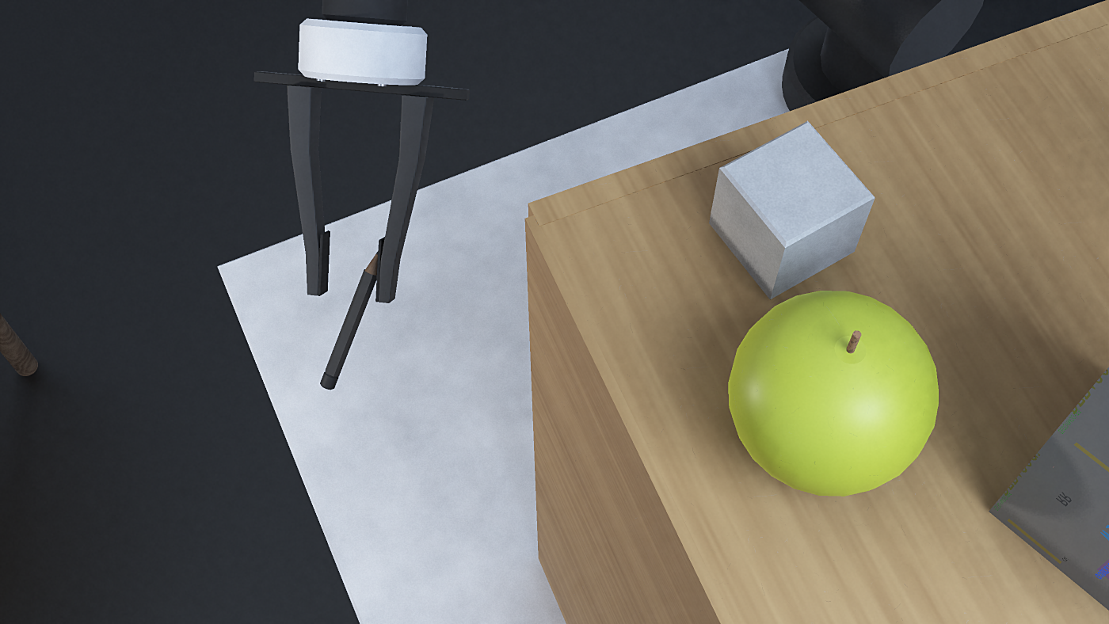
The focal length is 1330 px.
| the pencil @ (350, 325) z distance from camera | 30.1 inches |
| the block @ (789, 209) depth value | 17.7 inches |
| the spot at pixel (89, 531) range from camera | 63.1 inches |
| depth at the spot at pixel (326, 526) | 33.7 inches |
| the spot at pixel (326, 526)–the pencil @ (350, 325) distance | 6.4 inches |
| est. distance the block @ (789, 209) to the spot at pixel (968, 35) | 65.0 inches |
